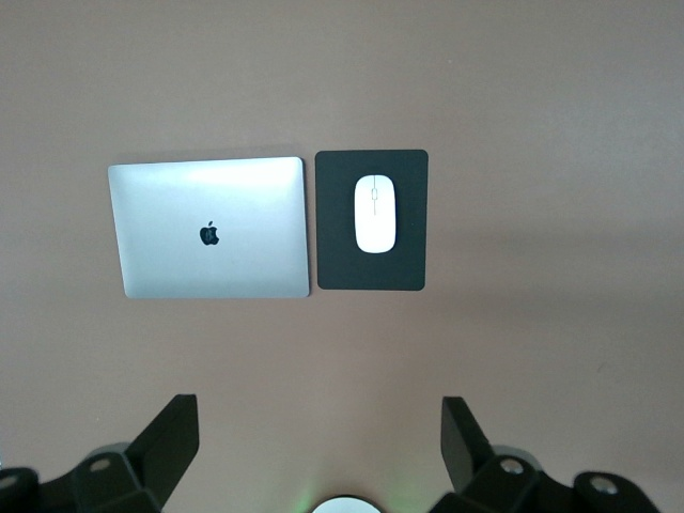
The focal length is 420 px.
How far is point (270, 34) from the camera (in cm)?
57.8
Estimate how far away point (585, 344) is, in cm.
62.4
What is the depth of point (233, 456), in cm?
71.9
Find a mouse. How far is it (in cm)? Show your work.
Pixel: (374, 192)
Edges: (375, 174), (375, 252)
Size in the image = 252 - 174 = 78 px
Actual size ≈ 11.2 cm
Depth = focal length * actual size / size in the image = 420 * 11.2 / 78 = 60.3 cm
